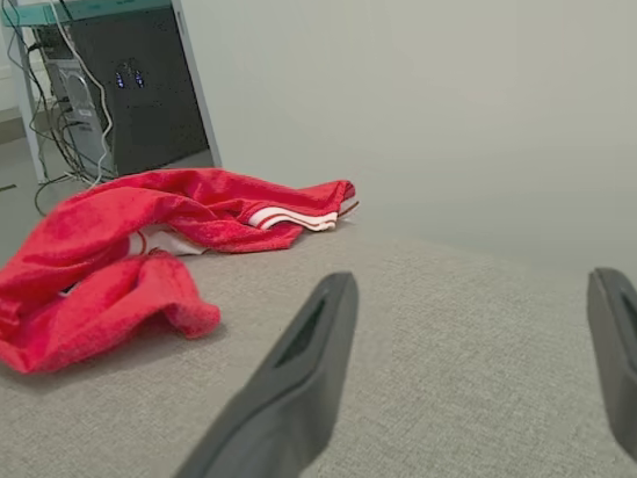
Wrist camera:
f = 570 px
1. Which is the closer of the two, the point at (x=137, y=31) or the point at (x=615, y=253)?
The point at (x=615, y=253)
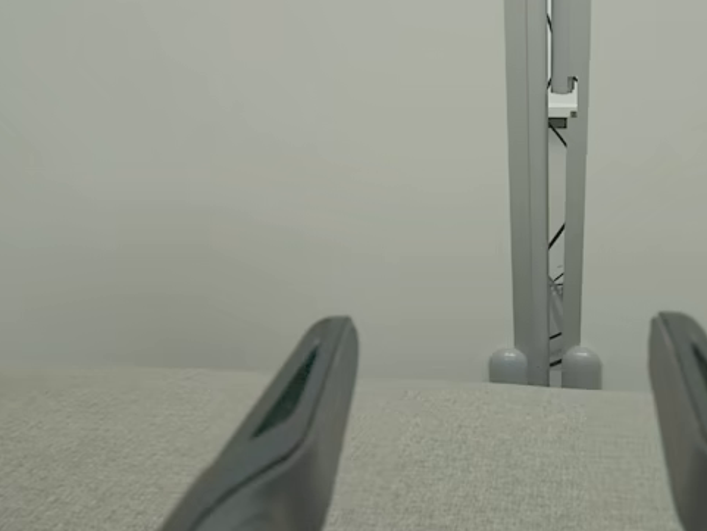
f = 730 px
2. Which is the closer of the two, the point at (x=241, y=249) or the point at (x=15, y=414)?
The point at (x=15, y=414)
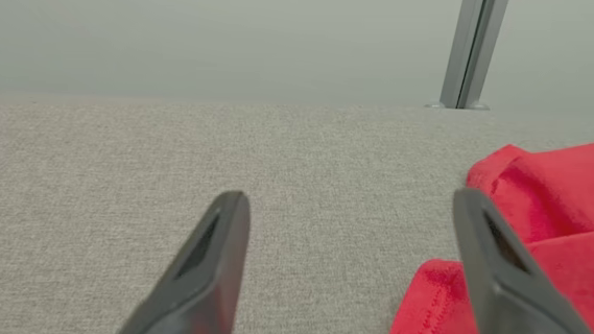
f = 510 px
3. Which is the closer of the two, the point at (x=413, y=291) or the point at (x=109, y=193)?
The point at (x=413, y=291)
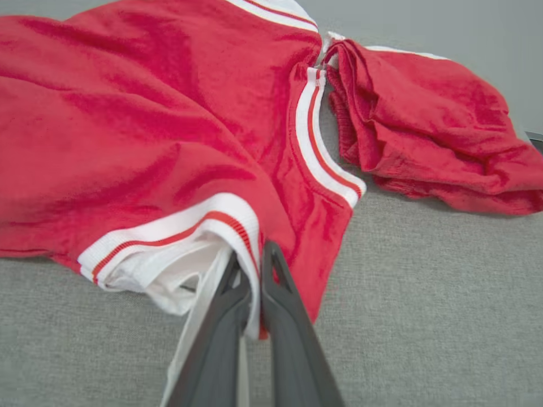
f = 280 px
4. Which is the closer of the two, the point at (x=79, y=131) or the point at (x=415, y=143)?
The point at (x=79, y=131)
